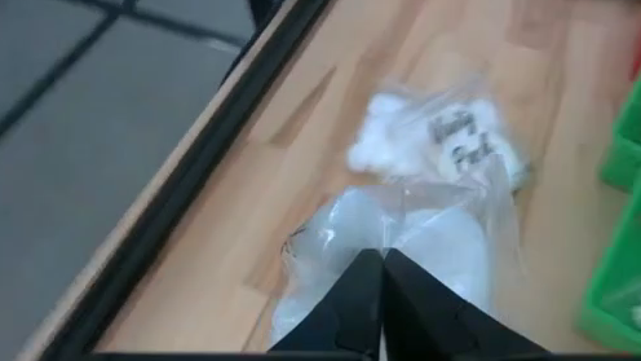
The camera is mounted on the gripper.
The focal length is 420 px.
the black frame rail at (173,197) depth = 33.3 cm
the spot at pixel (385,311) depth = 8.7 cm
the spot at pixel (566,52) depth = 38.0 cm
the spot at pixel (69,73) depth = 174.9 cm
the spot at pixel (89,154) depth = 151.5 cm
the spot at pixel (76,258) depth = 131.0 cm
